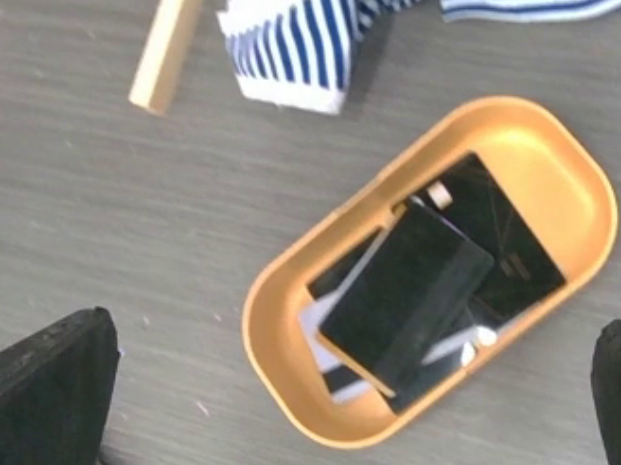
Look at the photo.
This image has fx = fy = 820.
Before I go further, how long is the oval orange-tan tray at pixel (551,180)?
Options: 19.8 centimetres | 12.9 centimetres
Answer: 19.8 centimetres
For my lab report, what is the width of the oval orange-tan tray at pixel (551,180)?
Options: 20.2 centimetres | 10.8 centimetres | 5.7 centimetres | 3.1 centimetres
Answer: 10.8 centimetres
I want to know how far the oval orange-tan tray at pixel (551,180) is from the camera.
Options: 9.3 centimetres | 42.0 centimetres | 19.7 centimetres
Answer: 42.0 centimetres
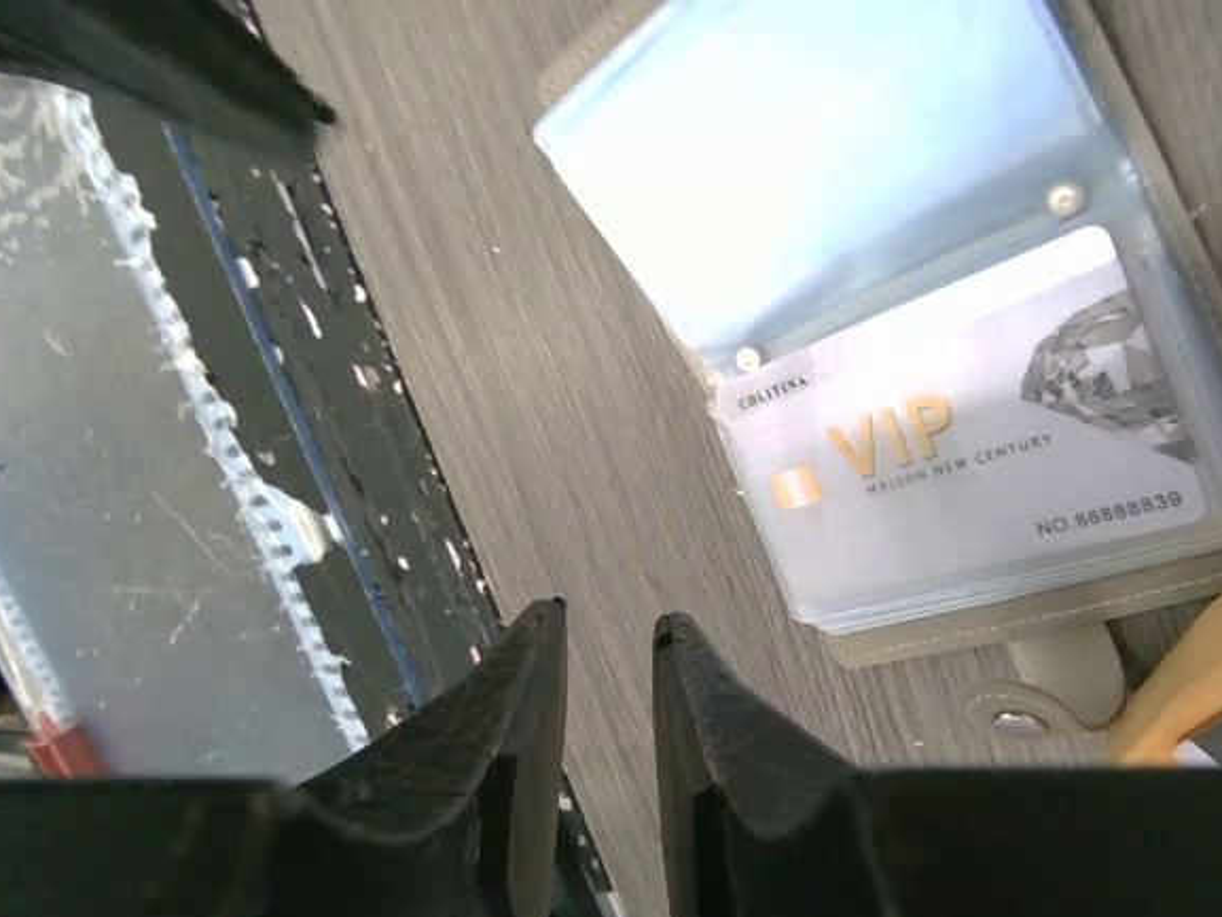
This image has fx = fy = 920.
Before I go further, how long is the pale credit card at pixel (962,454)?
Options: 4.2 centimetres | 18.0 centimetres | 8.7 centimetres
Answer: 8.7 centimetres
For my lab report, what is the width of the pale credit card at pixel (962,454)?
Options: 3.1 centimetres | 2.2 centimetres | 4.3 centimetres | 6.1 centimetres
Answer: 6.1 centimetres
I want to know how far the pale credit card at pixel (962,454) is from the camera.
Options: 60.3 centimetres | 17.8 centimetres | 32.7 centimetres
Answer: 17.8 centimetres
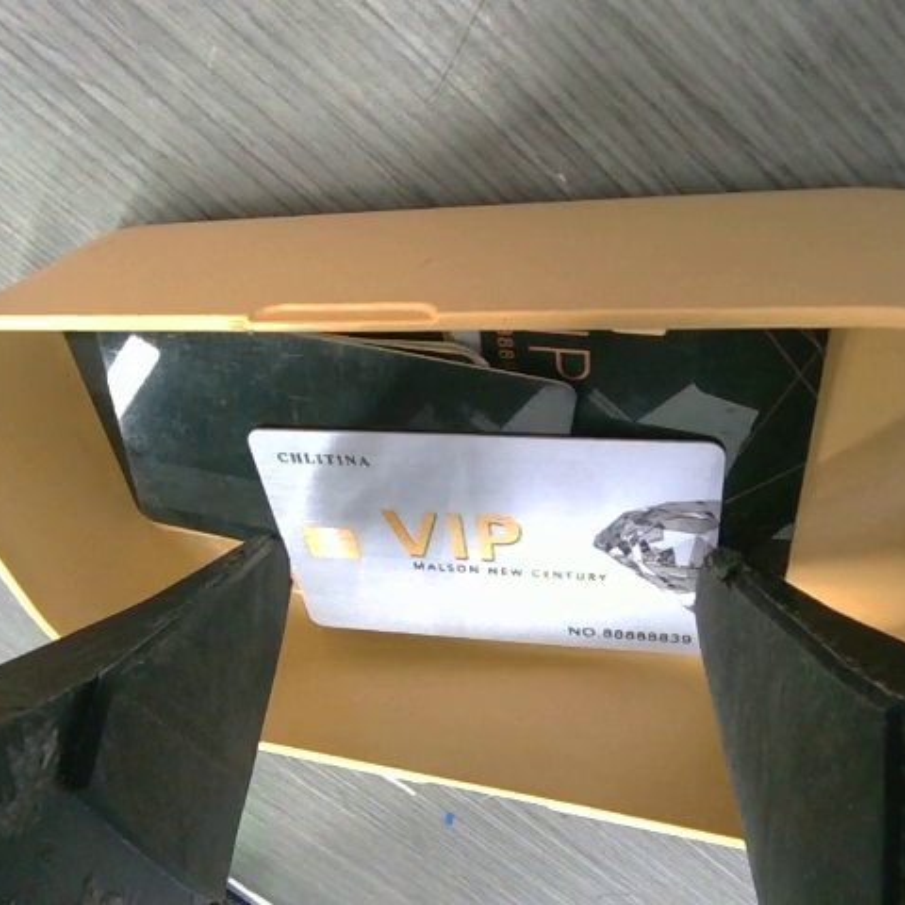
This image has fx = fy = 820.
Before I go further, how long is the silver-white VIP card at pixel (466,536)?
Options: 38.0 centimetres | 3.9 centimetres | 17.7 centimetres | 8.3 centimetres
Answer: 8.3 centimetres
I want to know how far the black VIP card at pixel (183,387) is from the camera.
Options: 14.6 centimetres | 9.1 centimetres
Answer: 14.6 centimetres
